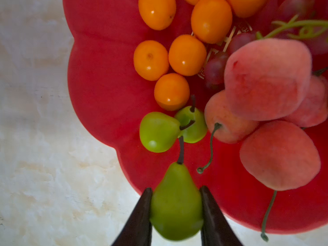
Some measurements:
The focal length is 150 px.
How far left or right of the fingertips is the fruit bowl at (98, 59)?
Approximately 6.6 centimeters left.

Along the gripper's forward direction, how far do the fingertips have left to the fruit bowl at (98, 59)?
Roughly 7.3 centimeters ahead of the tips.

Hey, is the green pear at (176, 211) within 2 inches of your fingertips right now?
yes

